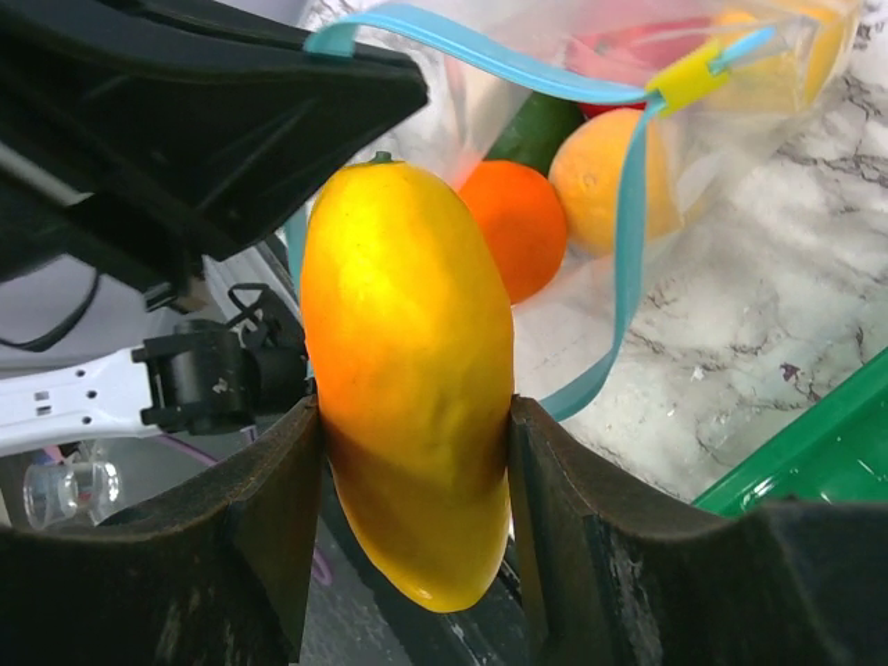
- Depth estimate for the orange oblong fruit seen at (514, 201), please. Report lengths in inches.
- 10.4 inches
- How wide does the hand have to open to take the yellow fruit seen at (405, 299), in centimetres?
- 4.6 centimetres
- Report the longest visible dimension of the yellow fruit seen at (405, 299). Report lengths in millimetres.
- 114 millimetres
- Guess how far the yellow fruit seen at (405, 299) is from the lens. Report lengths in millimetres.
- 111 millimetres
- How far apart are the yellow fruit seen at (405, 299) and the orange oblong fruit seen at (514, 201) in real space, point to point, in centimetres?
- 16.8 centimetres
